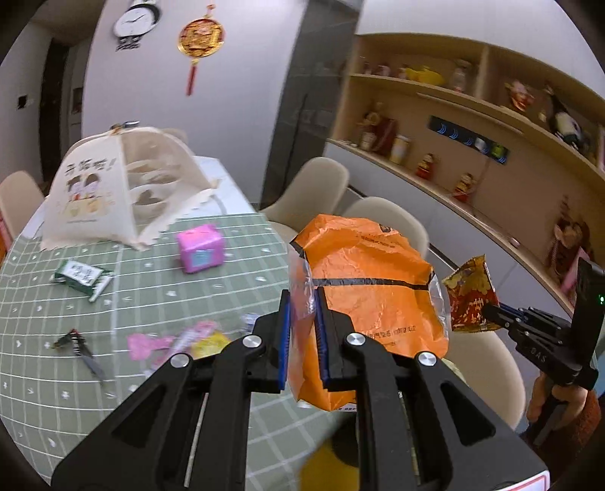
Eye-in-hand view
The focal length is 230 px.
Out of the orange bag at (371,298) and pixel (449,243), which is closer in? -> the orange bag at (371,298)
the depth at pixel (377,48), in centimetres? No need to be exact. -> roughly 105 cm
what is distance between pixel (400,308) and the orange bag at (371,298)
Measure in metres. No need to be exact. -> roughly 0.03 m
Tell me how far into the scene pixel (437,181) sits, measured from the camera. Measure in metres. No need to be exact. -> roughly 1.07 m
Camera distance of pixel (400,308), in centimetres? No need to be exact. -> roughly 15 cm
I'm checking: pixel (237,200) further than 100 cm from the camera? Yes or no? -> no
